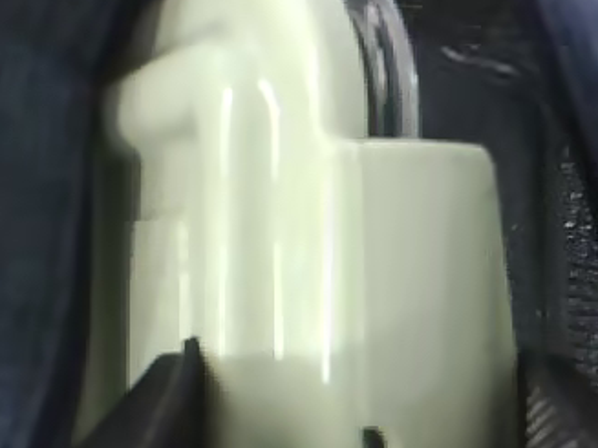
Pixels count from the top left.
Identify the one closer to the camera: point (152, 209) or the lunch box near (311, 308).
lunch box near (311, 308)
which one is more distant point (218, 282) or point (106, 298)
point (106, 298)
which is deeper point (302, 192) or point (72, 266)
point (72, 266)
